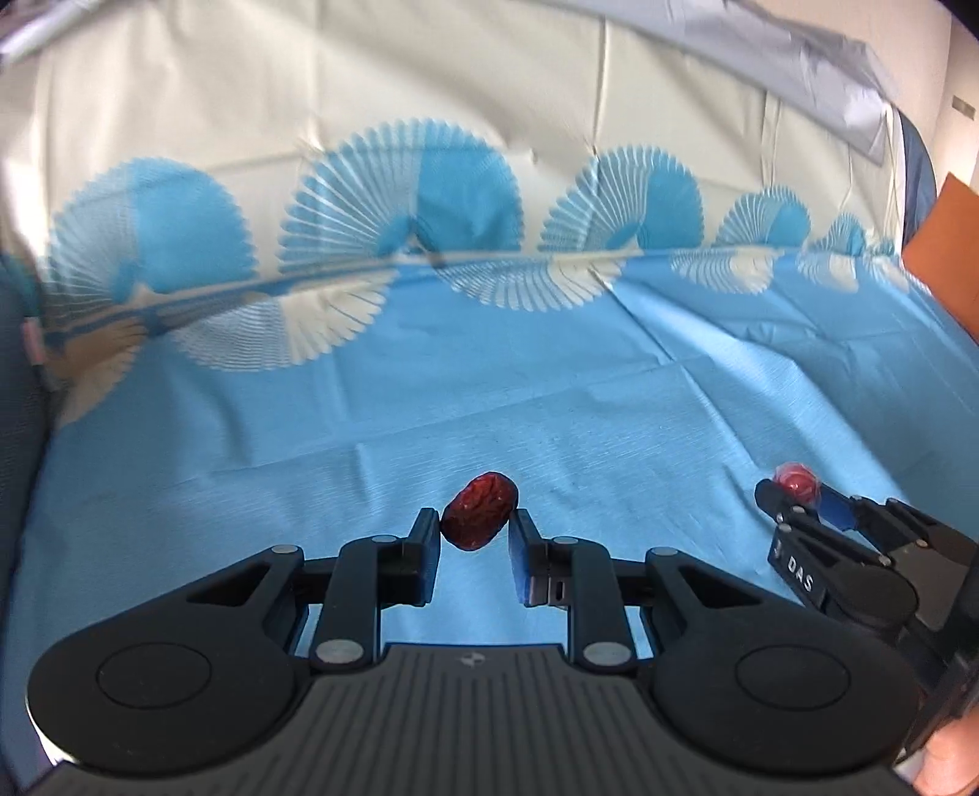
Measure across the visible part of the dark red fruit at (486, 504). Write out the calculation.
Real span ≈ 2.8 cm
Edge pixels: (450, 541), (511, 480)
Apparent span = √((511 − 450)² + (541 − 480)²) = 86 px
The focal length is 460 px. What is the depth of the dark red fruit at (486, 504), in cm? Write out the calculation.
Distance from the camera = focal length × real span / apparent span = 460 × 2.8 / 86 = 15.0 cm
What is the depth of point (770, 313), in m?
0.512
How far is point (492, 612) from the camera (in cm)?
26.6
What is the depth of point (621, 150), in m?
0.477
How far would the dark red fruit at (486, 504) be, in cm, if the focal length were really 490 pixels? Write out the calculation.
Distance from the camera = focal length × real span / apparent span = 490 × 2.8 / 86 = 16.0 cm
